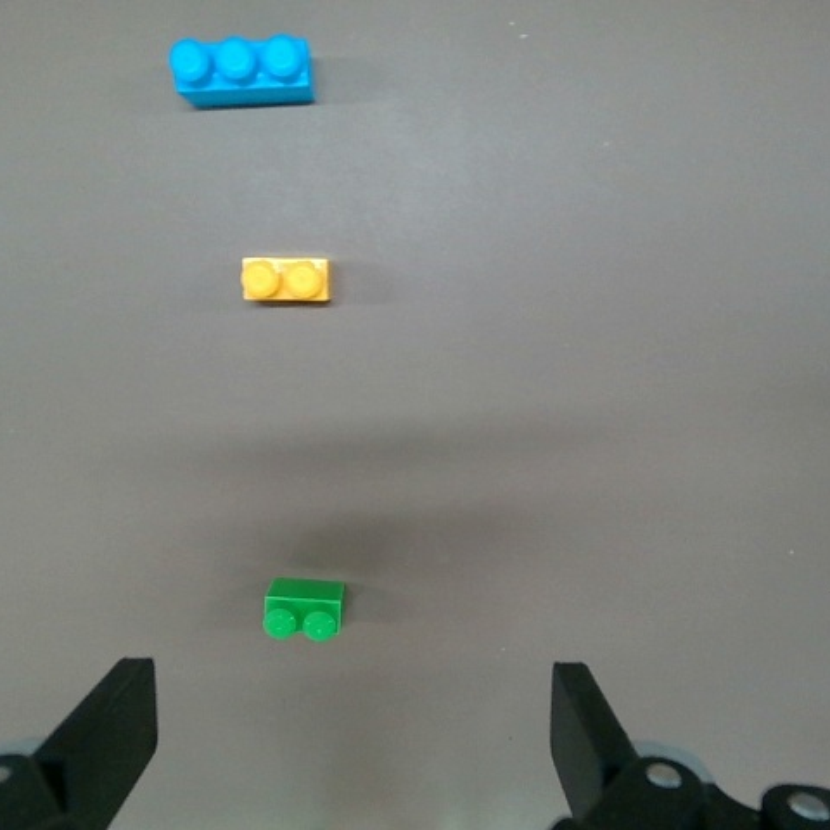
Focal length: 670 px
* **the green brick at (308, 606) est. width:** 0.043 metres
* **the blue brick at (230, 73) span across:** 0.047 metres
* **true-size winner the green brick at (308, 606) vs the blue brick at (230, 73):** the blue brick
* **depth at the green brick at (308, 606):** 0.547 metres
* **the blue brick at (230, 73) camera range:** 0.458 metres
